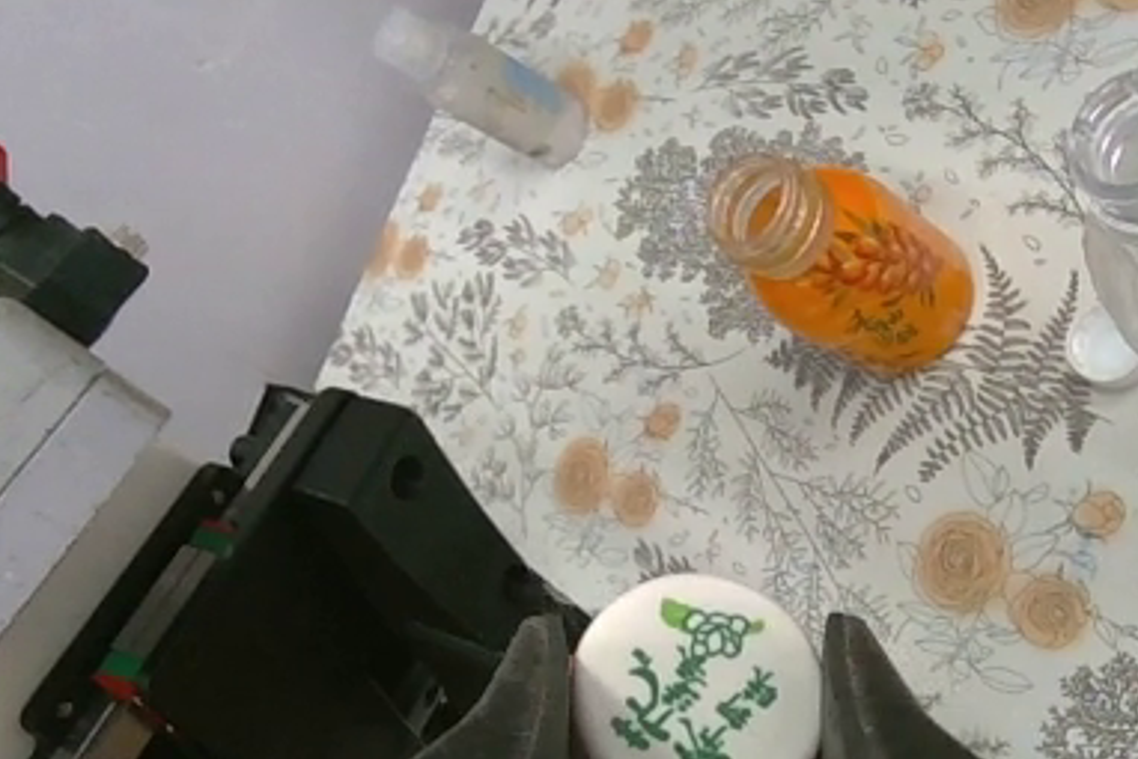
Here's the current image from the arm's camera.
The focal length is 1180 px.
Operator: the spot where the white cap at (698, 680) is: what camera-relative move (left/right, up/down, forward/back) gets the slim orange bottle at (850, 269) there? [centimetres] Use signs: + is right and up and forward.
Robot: (-4.8, -10.0, -28.9)
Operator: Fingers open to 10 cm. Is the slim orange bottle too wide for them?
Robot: nope
